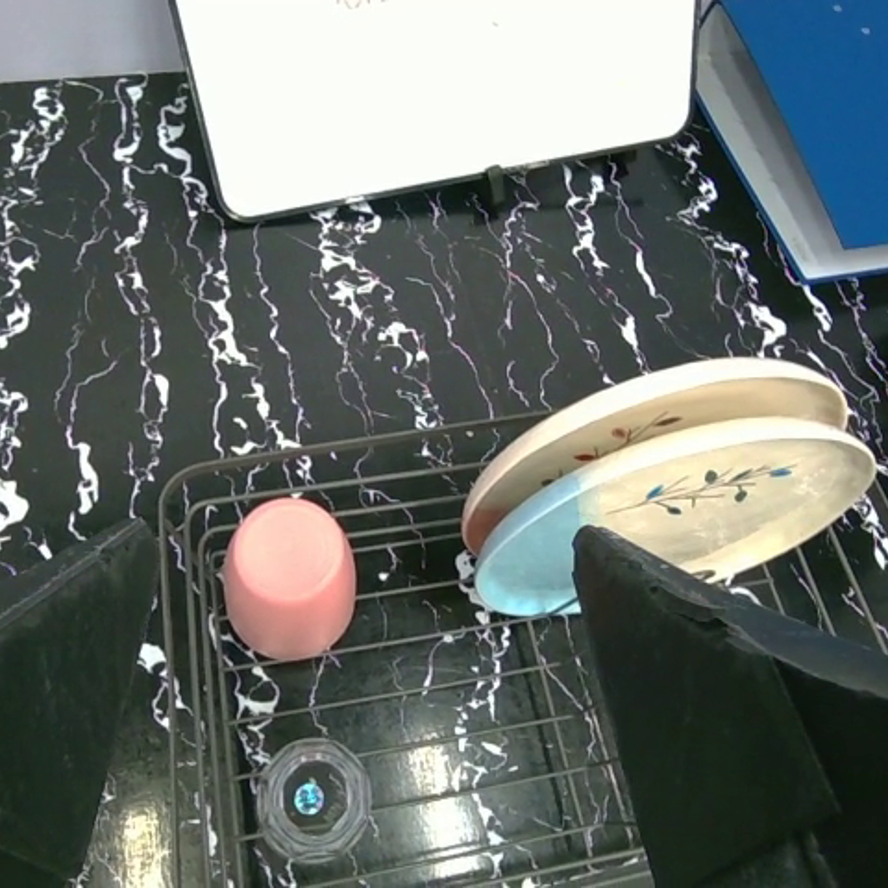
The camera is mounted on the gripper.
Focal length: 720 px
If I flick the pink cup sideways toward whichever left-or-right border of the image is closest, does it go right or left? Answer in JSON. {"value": "left"}
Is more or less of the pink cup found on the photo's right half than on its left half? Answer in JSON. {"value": "less"}
